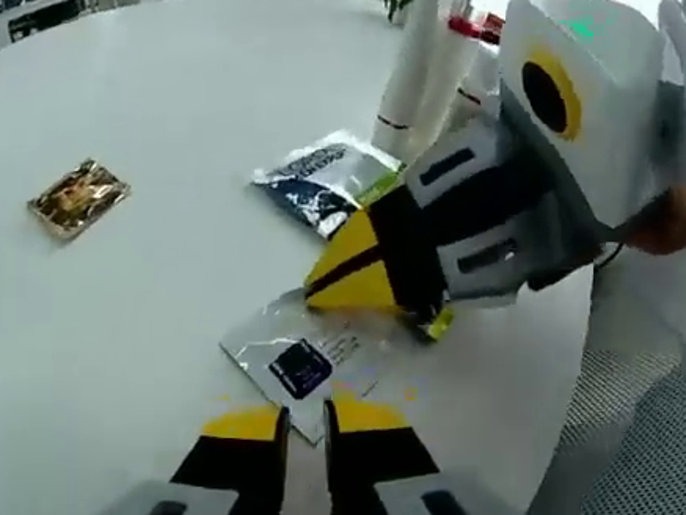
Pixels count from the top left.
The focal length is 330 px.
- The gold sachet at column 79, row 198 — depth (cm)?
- Around 16.8 centimetres
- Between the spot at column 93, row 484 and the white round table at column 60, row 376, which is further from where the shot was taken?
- The white round table at column 60, row 376
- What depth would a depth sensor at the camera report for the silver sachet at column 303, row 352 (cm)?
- Around 15.3 centimetres
